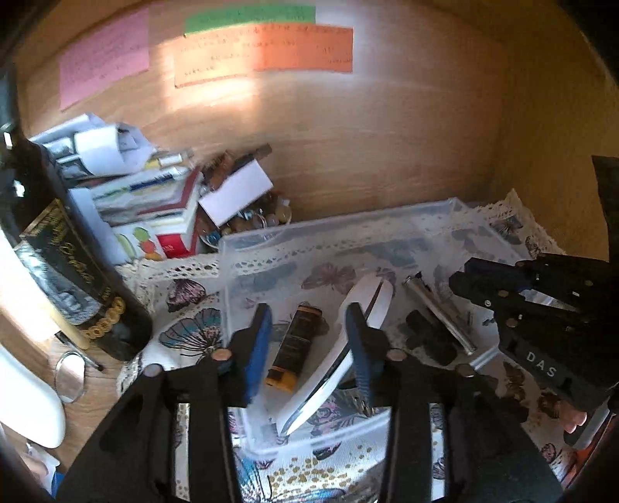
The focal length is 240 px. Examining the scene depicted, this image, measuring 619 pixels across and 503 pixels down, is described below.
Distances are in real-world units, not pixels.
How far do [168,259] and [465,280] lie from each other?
25.2 cm

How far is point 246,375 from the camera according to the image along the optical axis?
0.231 feet

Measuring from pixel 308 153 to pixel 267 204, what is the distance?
90mm

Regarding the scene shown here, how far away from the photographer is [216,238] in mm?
232

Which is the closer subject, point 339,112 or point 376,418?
point 376,418

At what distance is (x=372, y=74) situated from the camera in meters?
0.23

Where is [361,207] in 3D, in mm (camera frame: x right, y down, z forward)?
(79, -66, 359)

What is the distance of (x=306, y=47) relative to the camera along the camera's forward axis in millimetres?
195

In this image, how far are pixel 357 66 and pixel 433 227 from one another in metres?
0.24

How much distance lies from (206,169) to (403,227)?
0.26 metres

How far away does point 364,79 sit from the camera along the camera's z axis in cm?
23.4

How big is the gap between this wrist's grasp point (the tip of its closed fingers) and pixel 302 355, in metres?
0.06

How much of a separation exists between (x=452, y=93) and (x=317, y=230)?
302 millimetres

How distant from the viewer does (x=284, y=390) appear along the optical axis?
0.15 meters

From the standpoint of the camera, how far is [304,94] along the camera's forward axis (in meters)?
0.24

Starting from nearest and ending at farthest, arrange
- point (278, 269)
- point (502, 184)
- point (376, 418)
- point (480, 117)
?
point (376, 418) < point (278, 269) < point (480, 117) < point (502, 184)

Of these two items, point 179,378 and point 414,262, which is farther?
point 414,262

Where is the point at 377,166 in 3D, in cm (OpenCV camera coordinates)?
(9.7, -12.2, 32.0)

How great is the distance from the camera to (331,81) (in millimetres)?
230

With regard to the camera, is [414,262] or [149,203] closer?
[149,203]

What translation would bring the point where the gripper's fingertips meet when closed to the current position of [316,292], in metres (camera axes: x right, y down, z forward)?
(0.007, 0.007, 0.102)

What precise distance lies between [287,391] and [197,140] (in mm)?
276

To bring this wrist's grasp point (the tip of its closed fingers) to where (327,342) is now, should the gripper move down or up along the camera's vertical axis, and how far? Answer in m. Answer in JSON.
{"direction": "down", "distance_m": 0.043}

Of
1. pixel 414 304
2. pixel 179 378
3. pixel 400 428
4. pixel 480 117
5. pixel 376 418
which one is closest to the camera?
pixel 400 428

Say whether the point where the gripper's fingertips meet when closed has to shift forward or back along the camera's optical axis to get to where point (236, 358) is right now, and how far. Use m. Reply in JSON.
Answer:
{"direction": "back", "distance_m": 0.053}

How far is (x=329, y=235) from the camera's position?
27.8 cm

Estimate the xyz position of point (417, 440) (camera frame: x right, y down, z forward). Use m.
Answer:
(0.027, 0.047, 0.040)
